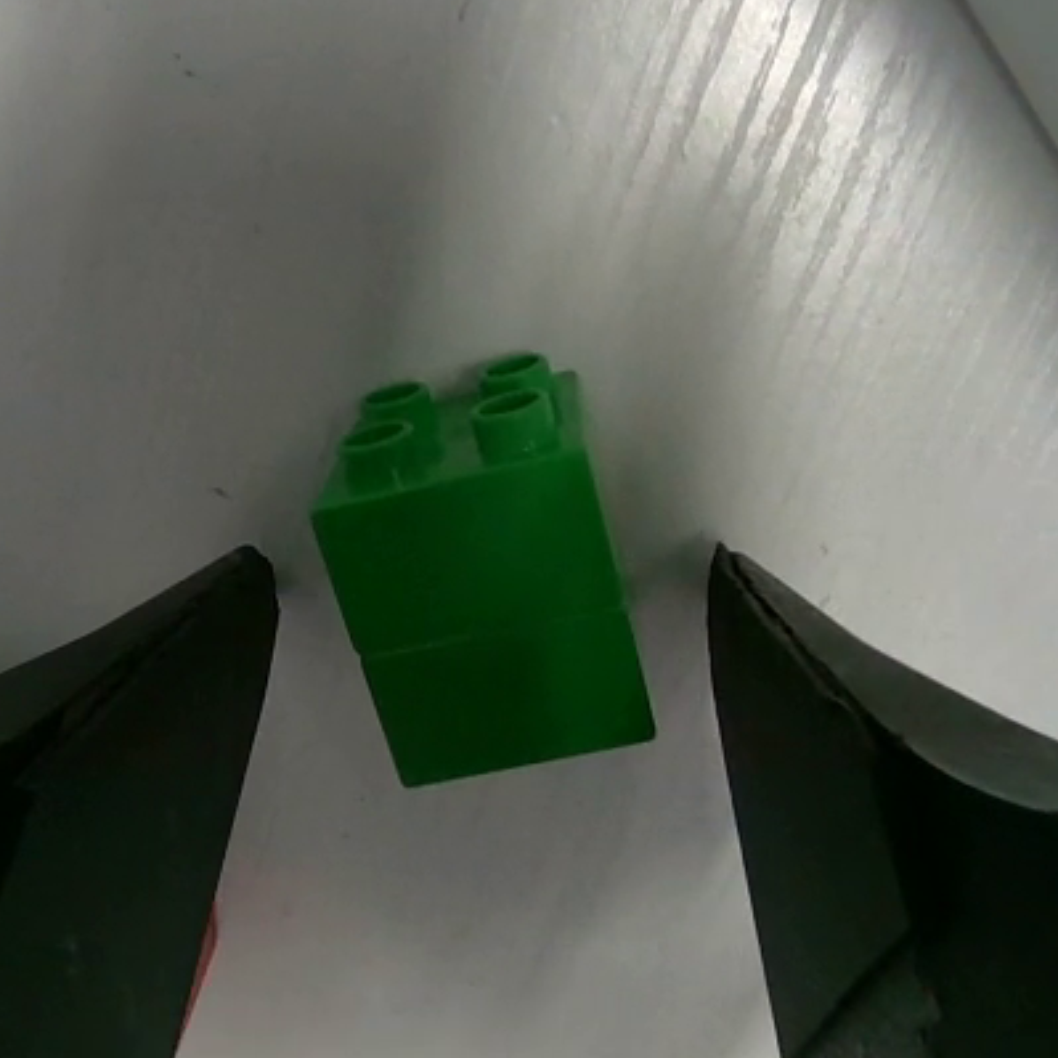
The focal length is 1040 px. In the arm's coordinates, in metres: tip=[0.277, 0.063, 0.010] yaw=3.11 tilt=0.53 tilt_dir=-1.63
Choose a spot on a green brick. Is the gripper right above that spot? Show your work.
Green brick: pixel (457, 513)
Spot straight below the gripper: (487, 565)
Error right in the picture ~ -0.003 m
Error up in the picture ~ 0.022 m
Picture right, in the arm's axes = (cos(yaw), sin(yaw)) = (cos(3.11), sin(3.11)) = (-1.000, 0.032)
Picture up, in the arm's axes = (-sin(yaw), cos(yaw)) = (-0.032, -1.000)
Move = error right * picture right + error up * picture up = -0.003 * (-1.000, 0.032) + 0.022 * (-0.032, -1.000) = (0.002, -0.022) m
Target = tip + move = (0.277, 0.063) + (0.002, -0.022) = (0.279, 0.041) m
Length of the move = sqrt(0.002**2 + (-0.022)**2) = 0.022 m
Lined up (within 0.02 m)? 0.022 >= 0.02, so no
